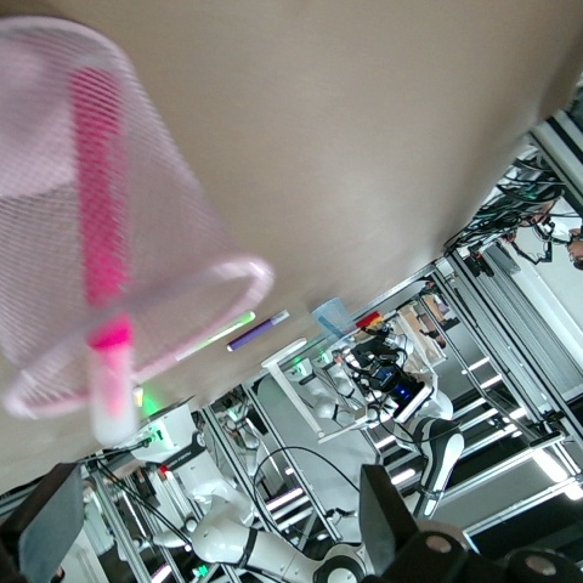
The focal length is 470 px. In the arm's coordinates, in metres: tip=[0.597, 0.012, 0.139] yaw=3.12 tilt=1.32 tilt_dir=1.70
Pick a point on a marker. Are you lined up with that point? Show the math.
Marker: at (101, 205)
Going straight down, the gripper lands at: (138, 328)
Offset right in the image ≈ 0.015 m (measured parallel to the ground, though from here the point appears left of the landing spot)
Offset up in the image ≈ 0.045 m
Image right, in the arm's axes = (cos(yaw), sin(yaw)) = (cos(3.12), sin(3.12)) = (-1.000, 0.022)
Image up, in the arm's axes = (-sin(yaw), cos(yaw)) = (-0.022, -1.000)
Move = offset right × image right + offset up × image up = 0.015 × (-1.000, 0.022) + 0.045 × (-0.022, -1.000) = (-0.016, -0.045) m
Goal = tip + move = (0.597, 0.012) + (-0.016, -0.045) = (0.581, -0.033) m
Length of the move = √((-0.016)² + (-0.045)²) = 0.048 m
Lined up (within 0.02 m)? 0.048 ≥ 0.02, so no
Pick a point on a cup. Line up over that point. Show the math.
Cup: at (6, 159)
Going straight down, the gripper lands at: (138, 328)
Offset right in the image ≈ -0.004 m
Offset up in the image ≈ 0.041 m
Image right, in the arm's axes = (cos(yaw), sin(yaw)) = (cos(3.12), sin(3.12)) = (-1.000, 0.022)
Image up, in the arm's axes = (-sin(yaw), cos(yaw)) = (-0.022, -1.000)
Move = offset right × image right + offset up × image up = -0.004 × (-1.000, 0.022) + 0.041 × (-0.022, -1.000) = (0.003, -0.041) m
Goal = tip + move = (0.597, 0.012) + (0.003, -0.041) = (0.600, -0.029) m
Length of the move = √(0.003² + (-0.041)²) = 0.041 m
Already lined up (within 0.02 m)? 0.041 ≥ 0.02, so no
